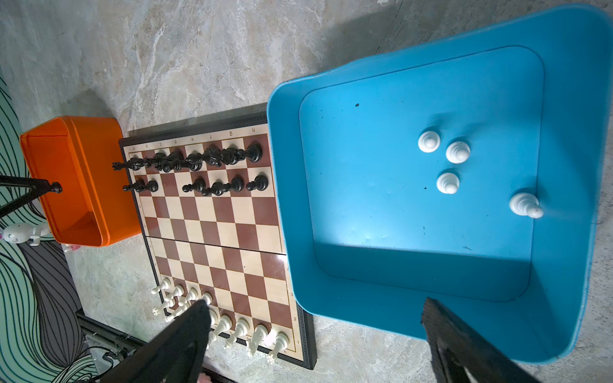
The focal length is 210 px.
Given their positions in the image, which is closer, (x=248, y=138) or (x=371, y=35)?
(x=371, y=35)

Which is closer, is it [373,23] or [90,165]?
[373,23]

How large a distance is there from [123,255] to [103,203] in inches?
6.47

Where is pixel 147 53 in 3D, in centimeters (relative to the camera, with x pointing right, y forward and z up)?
(-22.2, 28.5, 16.8)

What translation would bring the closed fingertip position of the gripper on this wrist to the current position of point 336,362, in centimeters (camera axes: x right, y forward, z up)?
(2.8, 17.3, -15.1)

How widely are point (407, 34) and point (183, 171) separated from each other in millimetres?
283

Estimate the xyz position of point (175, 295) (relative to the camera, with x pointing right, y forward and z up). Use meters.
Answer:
(-0.215, 0.331, -0.153)

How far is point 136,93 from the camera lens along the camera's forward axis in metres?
0.311

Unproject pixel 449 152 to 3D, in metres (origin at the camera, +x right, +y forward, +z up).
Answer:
(0.104, 0.168, 0.027)

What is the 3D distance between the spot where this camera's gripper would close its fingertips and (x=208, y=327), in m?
0.046

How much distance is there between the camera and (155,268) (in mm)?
360

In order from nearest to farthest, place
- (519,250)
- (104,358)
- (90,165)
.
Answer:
(519,250), (90,165), (104,358)

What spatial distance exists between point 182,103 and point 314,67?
187 millimetres

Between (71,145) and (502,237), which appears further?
(71,145)

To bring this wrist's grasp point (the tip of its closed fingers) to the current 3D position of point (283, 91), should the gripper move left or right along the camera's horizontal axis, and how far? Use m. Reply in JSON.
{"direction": "left", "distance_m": 0.023}

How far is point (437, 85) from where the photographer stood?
166mm

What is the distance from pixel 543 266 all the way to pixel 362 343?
18.3 centimetres

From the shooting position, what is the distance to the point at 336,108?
0.652ft

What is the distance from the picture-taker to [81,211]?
1.403 ft

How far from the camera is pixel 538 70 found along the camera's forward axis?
0.468ft

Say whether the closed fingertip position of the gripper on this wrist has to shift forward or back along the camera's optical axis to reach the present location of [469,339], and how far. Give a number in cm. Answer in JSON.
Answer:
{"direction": "back", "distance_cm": 2.4}

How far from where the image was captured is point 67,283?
1.923ft

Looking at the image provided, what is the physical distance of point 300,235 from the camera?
21.2cm

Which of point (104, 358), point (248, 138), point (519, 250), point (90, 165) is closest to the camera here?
point (519, 250)

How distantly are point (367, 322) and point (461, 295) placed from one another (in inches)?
3.51

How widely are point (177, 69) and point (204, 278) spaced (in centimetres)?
26.5

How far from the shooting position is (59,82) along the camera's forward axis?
1.261 ft
